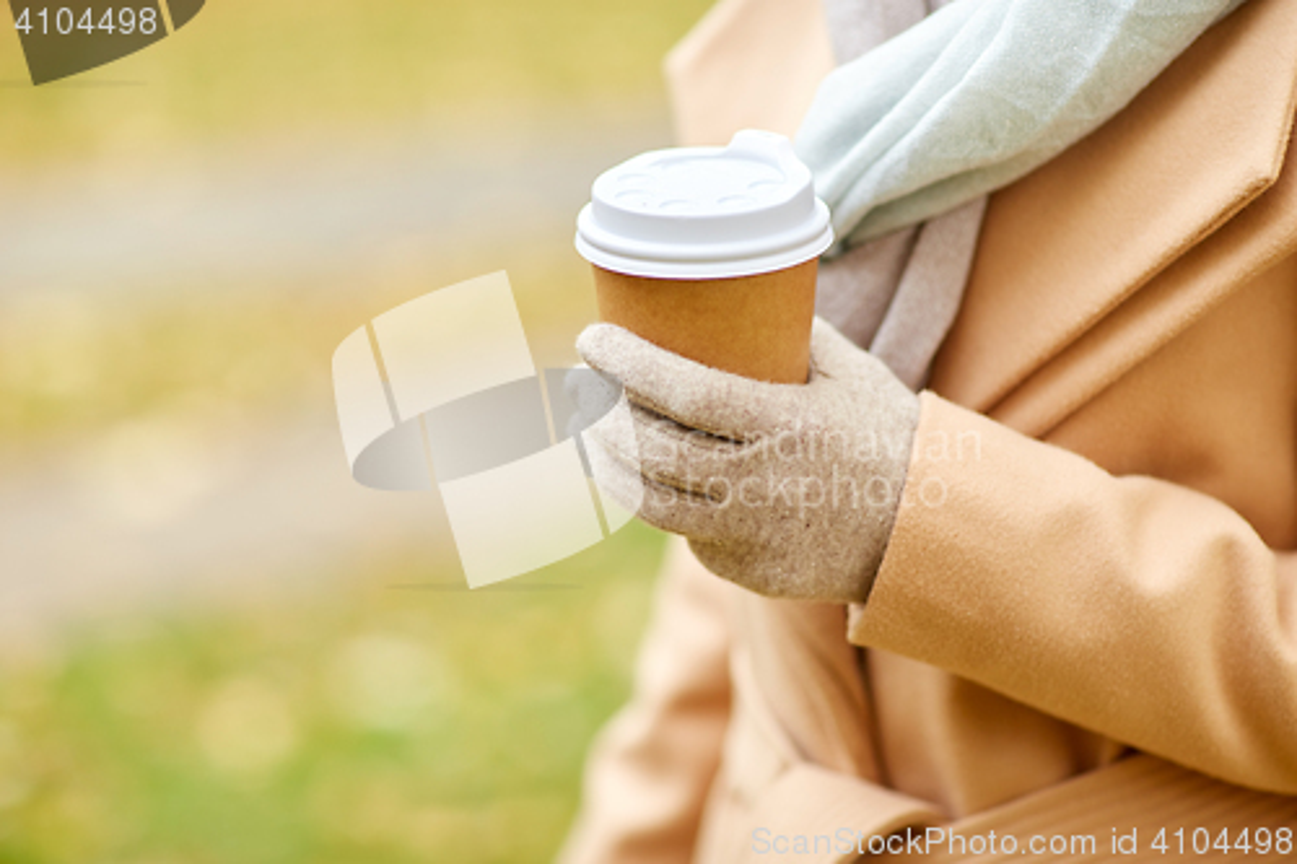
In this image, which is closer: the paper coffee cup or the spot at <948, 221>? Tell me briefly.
The paper coffee cup, I think.
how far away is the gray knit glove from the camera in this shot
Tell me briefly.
About 56.0 centimetres from the camera.
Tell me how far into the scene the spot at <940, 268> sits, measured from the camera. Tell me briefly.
64.0 centimetres or so.
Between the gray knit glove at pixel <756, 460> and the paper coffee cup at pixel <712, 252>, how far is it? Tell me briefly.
Straight line: 7.6 centimetres.
